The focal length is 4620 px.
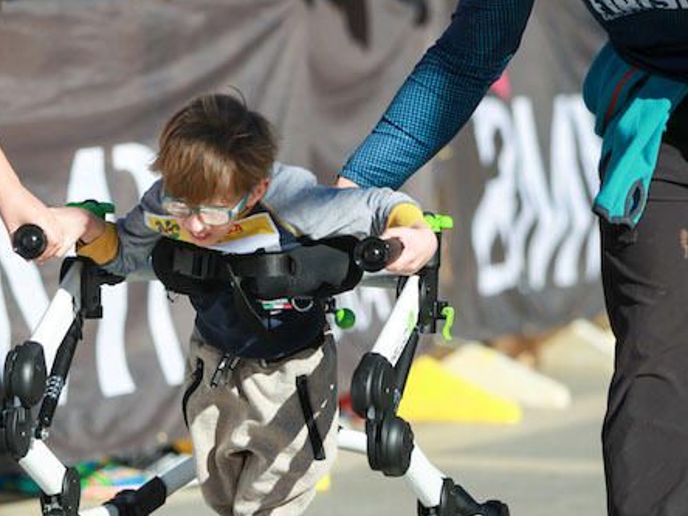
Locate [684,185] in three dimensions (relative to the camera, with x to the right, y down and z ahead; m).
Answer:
(0.67, -0.14, 9.19)

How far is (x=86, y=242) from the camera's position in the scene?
29.0 ft

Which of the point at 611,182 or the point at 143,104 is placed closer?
the point at 611,182

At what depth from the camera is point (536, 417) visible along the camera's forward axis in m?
16.2

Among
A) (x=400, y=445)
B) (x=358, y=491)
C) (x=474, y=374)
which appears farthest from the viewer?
(x=474, y=374)

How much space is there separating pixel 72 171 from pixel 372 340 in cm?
244

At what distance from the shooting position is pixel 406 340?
854 cm

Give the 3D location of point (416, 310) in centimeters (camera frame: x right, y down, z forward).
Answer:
(14, 10, 870)

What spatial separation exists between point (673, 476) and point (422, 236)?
77 centimetres

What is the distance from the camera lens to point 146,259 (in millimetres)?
9075

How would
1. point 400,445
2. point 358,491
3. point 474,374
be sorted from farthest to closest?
point 474,374 > point 358,491 > point 400,445

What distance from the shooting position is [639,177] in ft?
29.7

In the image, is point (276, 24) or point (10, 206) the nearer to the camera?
point (10, 206)

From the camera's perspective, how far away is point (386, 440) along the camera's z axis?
8.16 m

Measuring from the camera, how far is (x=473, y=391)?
1606 centimetres

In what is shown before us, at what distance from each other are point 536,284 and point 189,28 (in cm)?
397

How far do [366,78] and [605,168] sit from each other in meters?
6.90

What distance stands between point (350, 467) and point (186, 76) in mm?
1304

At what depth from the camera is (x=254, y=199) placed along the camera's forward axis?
29.2ft

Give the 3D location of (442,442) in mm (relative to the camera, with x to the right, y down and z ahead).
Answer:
(322, 604, 15174)

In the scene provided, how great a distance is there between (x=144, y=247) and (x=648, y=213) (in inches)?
39.5

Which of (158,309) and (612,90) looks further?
(158,309)

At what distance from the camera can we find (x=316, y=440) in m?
9.06
